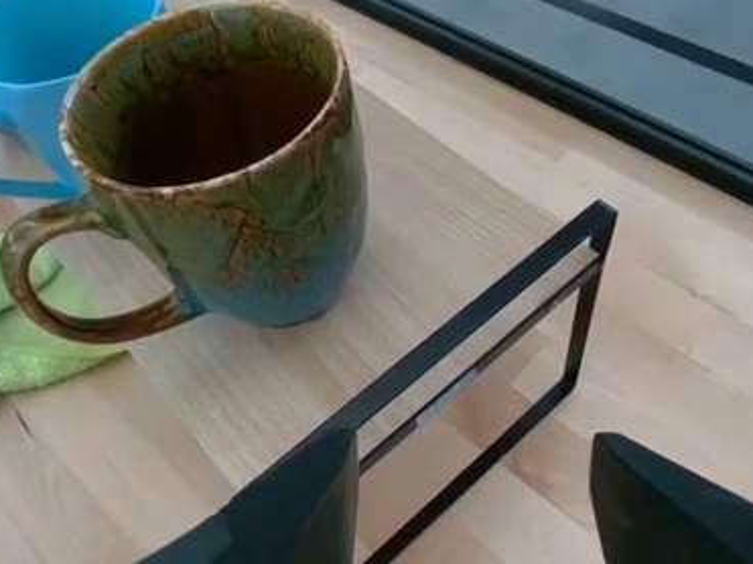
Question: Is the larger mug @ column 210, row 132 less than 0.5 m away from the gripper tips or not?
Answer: Yes.

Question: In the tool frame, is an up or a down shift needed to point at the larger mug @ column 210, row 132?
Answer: Up.

